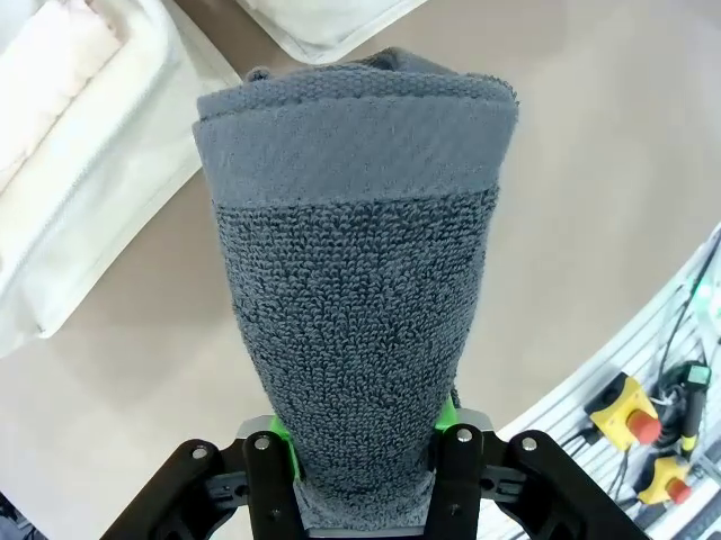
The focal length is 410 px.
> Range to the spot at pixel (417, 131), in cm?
6.8 cm
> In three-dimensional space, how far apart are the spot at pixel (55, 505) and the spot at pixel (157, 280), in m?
0.345 m
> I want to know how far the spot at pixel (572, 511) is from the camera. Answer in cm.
7.5 cm
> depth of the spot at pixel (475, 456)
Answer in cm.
9.5 cm
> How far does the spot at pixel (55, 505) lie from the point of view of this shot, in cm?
33.3 cm
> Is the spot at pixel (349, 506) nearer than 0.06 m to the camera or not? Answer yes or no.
no
